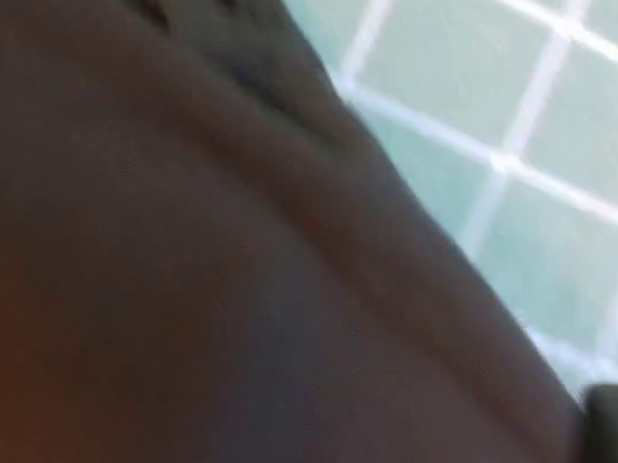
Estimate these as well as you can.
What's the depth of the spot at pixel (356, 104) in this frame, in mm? 257 millimetres
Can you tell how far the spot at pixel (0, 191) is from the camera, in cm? 23.9 centimetres
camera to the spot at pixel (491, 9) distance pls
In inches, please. 10.4 inches
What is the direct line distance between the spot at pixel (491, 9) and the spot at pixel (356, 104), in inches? 1.7 inches
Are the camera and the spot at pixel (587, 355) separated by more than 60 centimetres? no
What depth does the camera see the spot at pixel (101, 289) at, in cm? 24.3 centimetres
